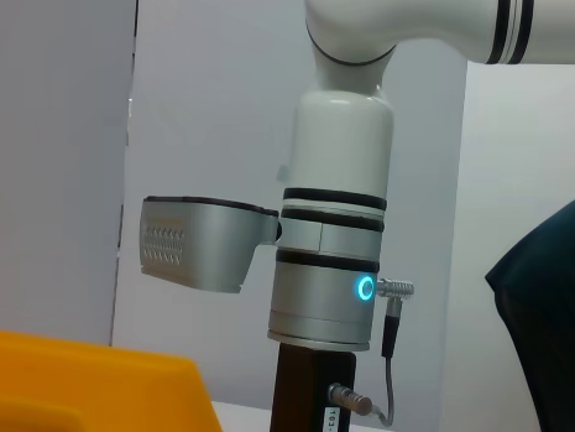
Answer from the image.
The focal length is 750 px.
[request] Is the spot at pixel column 511, row 160 nearer to the point the photo was taken from than the spot at pixel column 24, row 349?
[reply] No.
[request] Please tell me the depth of the spot at pixel column 74, row 289 as seen from the camera. No need to be exact. Use a full sentence.
[reply] The depth of the spot at pixel column 74, row 289 is 83 cm.
[request] What's the distance to the spot at pixel column 30, row 79 from the camera position? No need to be exact. Use a full sentence.
[reply] The spot at pixel column 30, row 79 is at a depth of 73 cm.
[request] Range to the spot at pixel column 510, row 116? No need to be exact. Use a full sentence.
[reply] Looking through the camera, the spot at pixel column 510, row 116 is about 253 cm away.
[request] If I'm looking through this camera, how far away is the spot at pixel column 432, row 275? No need to be exact. Use a full sentence.
[reply] The image puts the spot at pixel column 432, row 275 at a depth of 89 cm.
[request] What's the distance from my viewpoint to the spot at pixel column 388, row 77? No need to be exact. Use a full sentence.
[reply] The scene depth at the spot at pixel column 388, row 77 is 90 cm.
[request] Taking depth into account, what's the distance between the spot at pixel column 511, row 160 and the spot at pixel column 24, row 349? No need to be exact. Use a full sentence.
[reply] The vector from the spot at pixel column 511, row 160 to the spot at pixel column 24, row 349 has a length of 223 cm.
